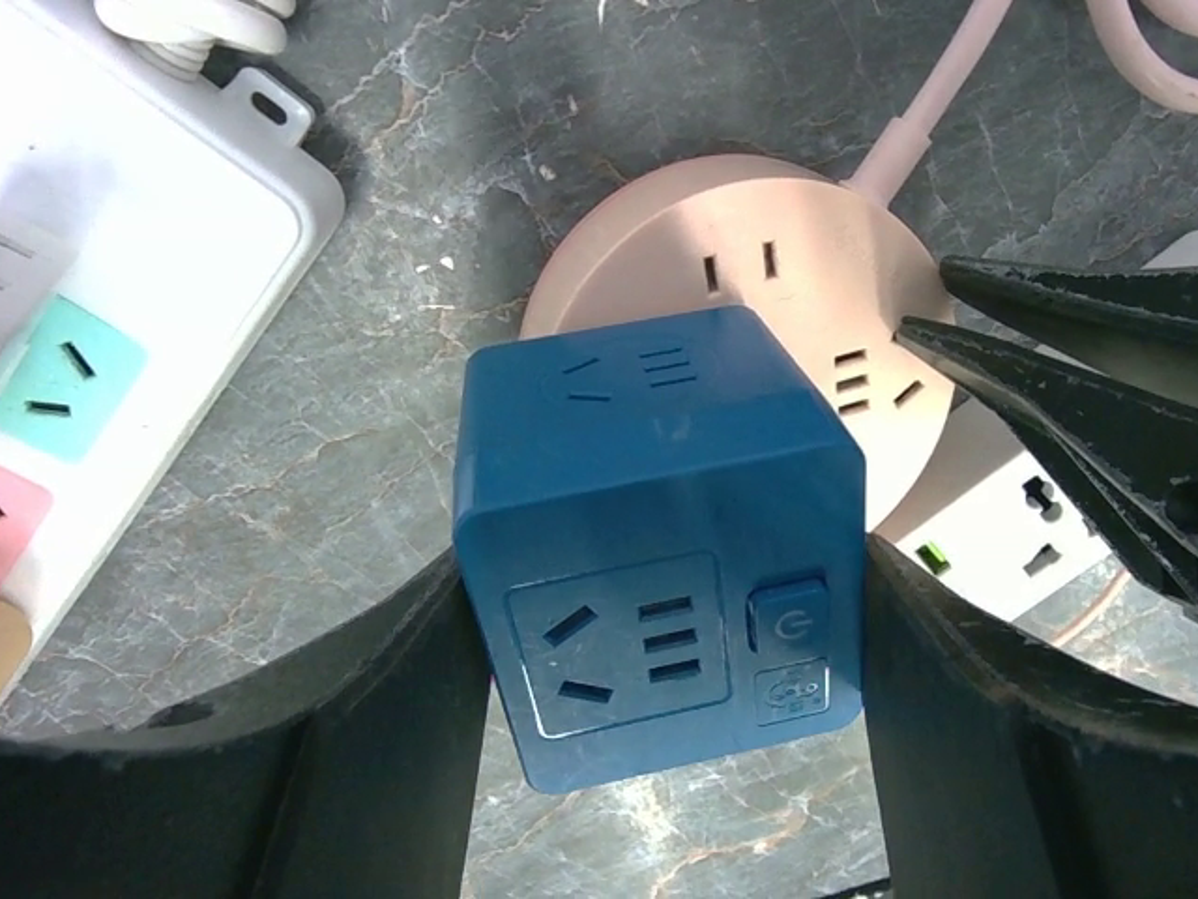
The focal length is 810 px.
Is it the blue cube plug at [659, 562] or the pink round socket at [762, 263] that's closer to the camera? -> blue cube plug
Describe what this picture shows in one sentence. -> A dark gripper holds a blue cube-shaped power socket above a round pink one, with white power strips nearby on a grey-green marbled surface.
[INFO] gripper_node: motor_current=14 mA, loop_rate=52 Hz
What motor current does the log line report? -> 14 mA
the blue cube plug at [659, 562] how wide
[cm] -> 5.7
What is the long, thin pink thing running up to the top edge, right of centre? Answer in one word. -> Cable
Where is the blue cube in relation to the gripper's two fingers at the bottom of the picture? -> The blue cube is between the two dark gripper fingers.
